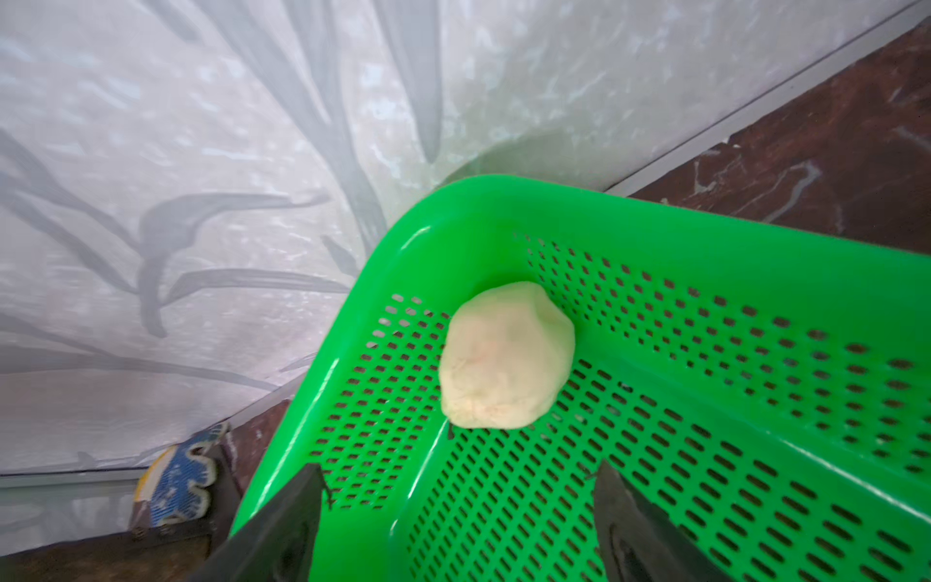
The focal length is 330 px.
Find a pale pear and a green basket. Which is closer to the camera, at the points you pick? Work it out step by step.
Pale pear: pixel (505, 355), depth: about 15.7 cm
Green basket: pixel (704, 241), depth: about 9.8 cm
Depths: 9.8 < 15.7
Closer: green basket
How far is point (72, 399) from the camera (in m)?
0.338
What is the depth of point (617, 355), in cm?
17.6
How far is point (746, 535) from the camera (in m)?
0.135
